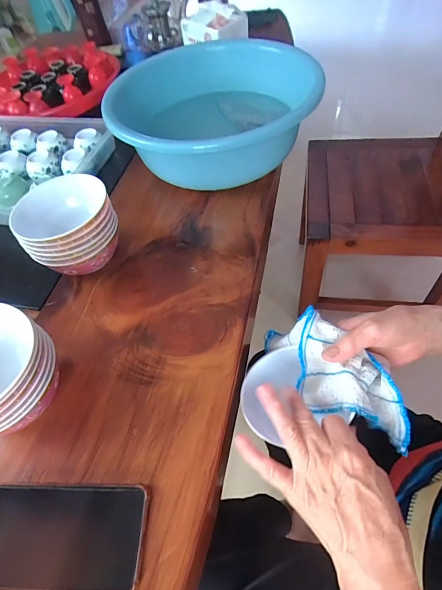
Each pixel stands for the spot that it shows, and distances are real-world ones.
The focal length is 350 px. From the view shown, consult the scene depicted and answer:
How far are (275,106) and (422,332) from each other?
45.5cm

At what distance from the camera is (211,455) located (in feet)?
1.023

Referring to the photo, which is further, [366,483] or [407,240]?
[407,240]

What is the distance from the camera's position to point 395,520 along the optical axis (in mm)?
242

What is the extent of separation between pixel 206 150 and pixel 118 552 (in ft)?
1.366

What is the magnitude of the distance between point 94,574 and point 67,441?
11.4 centimetres

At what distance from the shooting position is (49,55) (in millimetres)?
878

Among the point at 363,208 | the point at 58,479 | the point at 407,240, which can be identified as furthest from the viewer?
the point at 363,208

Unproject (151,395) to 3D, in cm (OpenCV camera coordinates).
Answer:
(-7.1, 10.2, 35.2)

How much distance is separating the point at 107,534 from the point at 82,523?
0.082ft

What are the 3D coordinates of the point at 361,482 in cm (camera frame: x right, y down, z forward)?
(10.2, 13.6, 25.2)

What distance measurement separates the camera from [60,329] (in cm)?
41.5

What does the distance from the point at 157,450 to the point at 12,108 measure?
31.01 inches

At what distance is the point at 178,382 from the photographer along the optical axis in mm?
357

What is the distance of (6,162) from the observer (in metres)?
0.614

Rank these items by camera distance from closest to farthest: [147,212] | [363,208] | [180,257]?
1. [180,257]
2. [147,212]
3. [363,208]

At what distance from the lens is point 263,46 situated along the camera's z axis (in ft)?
1.817

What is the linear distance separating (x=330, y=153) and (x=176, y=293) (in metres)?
0.770

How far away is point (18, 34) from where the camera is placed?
173.5 centimetres

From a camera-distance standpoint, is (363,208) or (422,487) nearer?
(422,487)

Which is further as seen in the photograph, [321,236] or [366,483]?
[321,236]

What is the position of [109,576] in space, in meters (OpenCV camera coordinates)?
(-0.084, 0.212, 0.262)

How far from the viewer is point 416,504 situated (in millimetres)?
335
